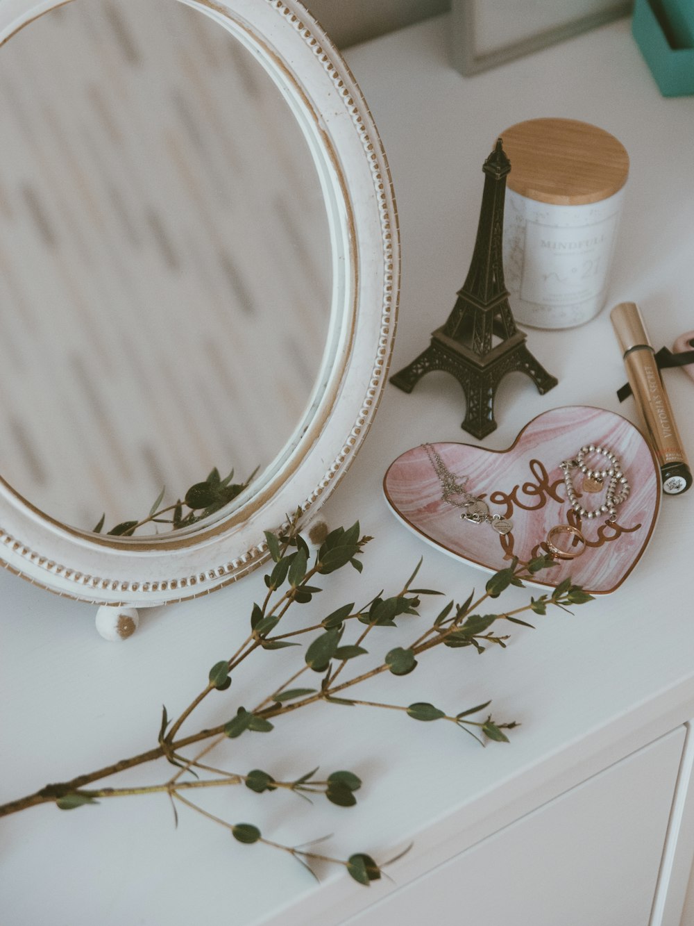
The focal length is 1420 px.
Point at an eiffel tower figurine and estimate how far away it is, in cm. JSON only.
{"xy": [482, 319], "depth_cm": 68.6}
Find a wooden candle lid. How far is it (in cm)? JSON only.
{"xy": [565, 161], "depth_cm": 70.0}
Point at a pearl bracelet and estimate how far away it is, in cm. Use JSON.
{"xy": [599, 478], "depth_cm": 67.2}
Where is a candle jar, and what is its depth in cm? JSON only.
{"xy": [561, 219], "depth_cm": 69.3}
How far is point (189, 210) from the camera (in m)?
0.593
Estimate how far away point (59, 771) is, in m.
0.600
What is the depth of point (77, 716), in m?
0.617
